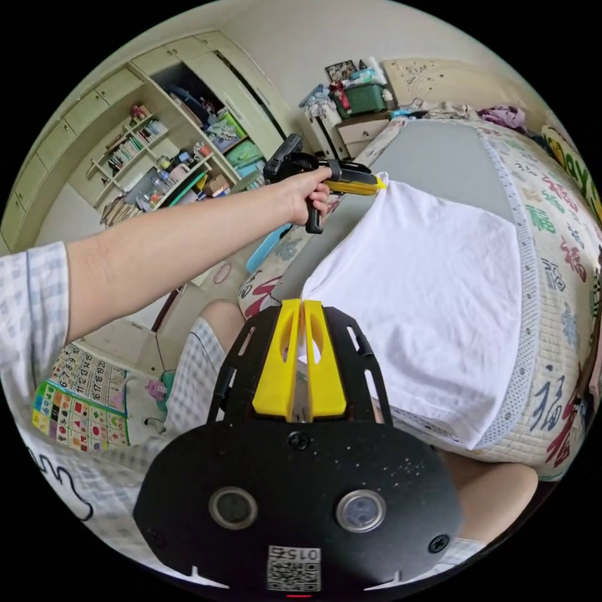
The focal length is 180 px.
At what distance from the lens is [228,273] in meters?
2.06

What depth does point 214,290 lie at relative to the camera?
80.66 inches

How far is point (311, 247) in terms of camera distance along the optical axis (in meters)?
0.44

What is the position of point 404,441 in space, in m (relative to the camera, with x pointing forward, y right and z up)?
(0.041, 0.033, -0.043)

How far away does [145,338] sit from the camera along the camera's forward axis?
2.17m

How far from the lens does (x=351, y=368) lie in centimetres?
7.3

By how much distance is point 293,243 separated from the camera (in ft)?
1.61

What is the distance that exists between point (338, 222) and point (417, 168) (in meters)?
0.44

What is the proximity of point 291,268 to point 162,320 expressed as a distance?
3.01 m

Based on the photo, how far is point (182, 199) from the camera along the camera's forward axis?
5.899ft

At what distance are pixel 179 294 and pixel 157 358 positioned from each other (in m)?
1.07

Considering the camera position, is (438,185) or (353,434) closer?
(353,434)

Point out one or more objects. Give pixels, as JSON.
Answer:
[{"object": "white shirt", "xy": [433, 295]}]

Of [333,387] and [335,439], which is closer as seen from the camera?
[335,439]

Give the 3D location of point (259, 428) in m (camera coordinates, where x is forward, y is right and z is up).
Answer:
(0.048, -0.014, -0.039)

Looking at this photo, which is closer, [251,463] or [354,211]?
[251,463]

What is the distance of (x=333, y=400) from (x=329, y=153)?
9.133 feet

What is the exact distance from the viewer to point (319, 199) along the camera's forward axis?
0.838 feet
